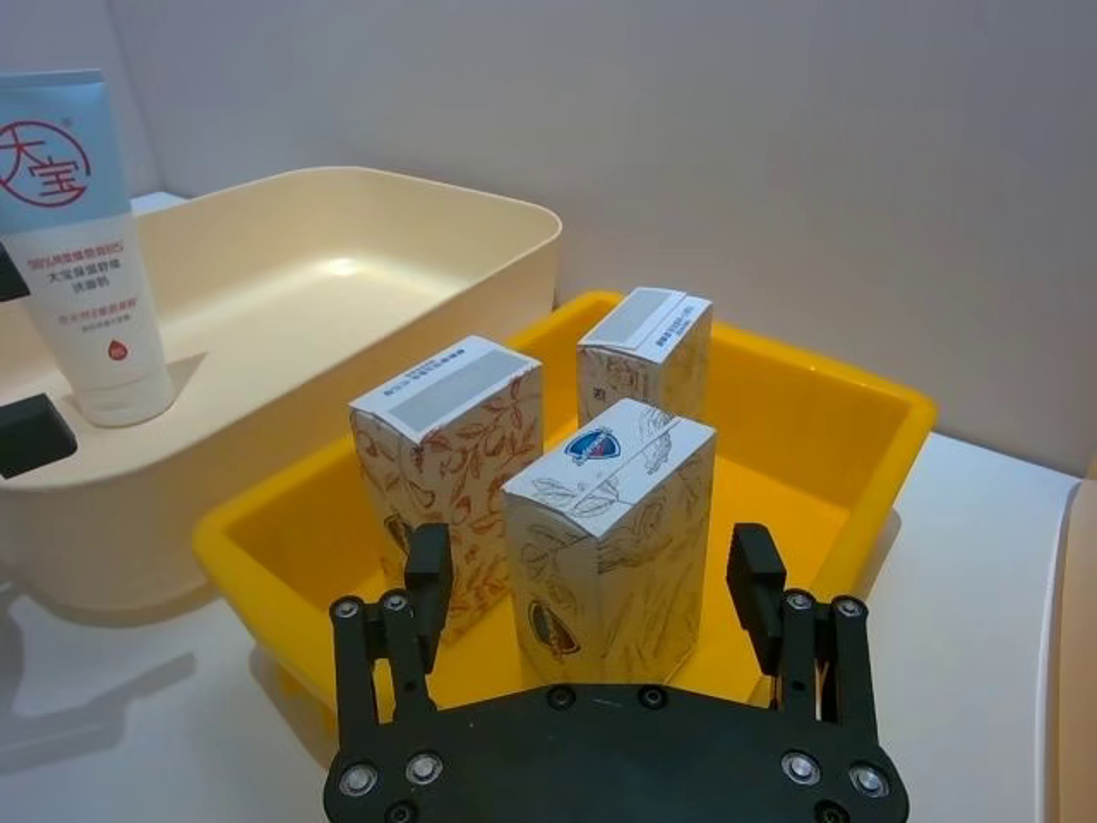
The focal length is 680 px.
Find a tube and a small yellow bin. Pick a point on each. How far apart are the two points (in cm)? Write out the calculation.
Tube: pixel (65, 222), depth ≈ 32.3 cm
Small yellow bin: pixel (820, 438), depth ≈ 31.5 cm
Offset in the image plane ≈ 37.6 cm
Depth offset = 32.3 − 31.5 = 0.8 cm
Distance = √(offset in the image plane² + depth offset²) = √(37.6² + 0.8²) = 37.6 cm
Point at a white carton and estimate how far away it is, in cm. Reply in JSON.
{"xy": [607, 515], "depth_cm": 17.4}
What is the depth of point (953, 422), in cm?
38.1
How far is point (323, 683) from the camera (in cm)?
17.4
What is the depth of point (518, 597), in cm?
20.6
